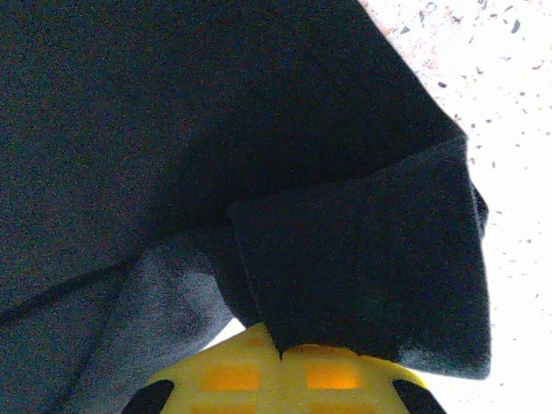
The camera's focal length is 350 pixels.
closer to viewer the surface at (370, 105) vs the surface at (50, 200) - The surface at (370, 105).
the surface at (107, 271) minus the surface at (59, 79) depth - 22 millimeters.
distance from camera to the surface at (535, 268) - 145 millimeters.
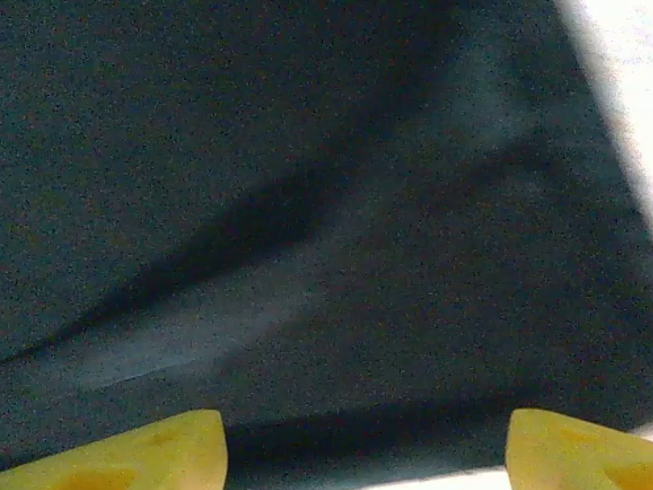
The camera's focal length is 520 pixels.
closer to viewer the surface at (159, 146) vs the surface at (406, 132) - The surface at (406, 132).
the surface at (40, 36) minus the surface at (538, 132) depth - 46 millimeters.
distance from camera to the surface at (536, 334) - 162 millimeters.
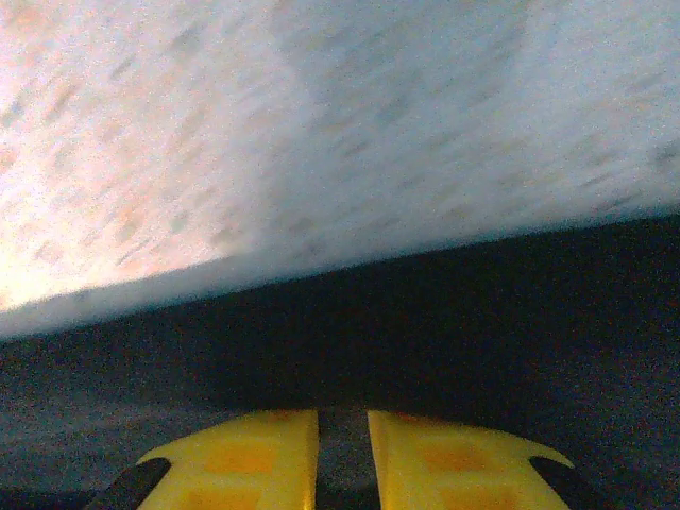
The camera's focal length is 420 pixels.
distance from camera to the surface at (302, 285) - 77 millimeters.
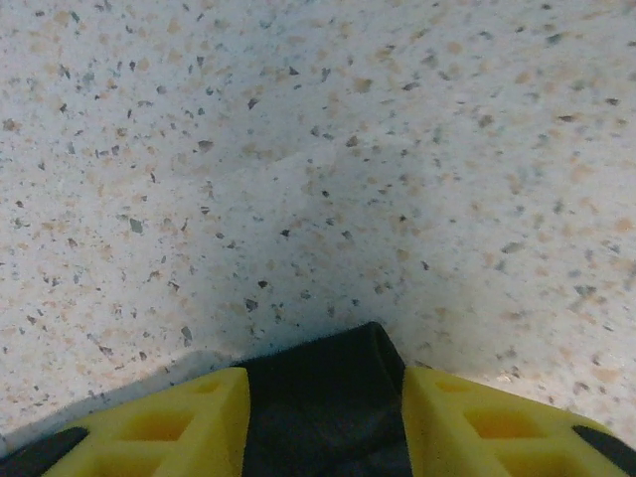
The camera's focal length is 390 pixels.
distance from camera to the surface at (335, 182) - 94 millimeters.
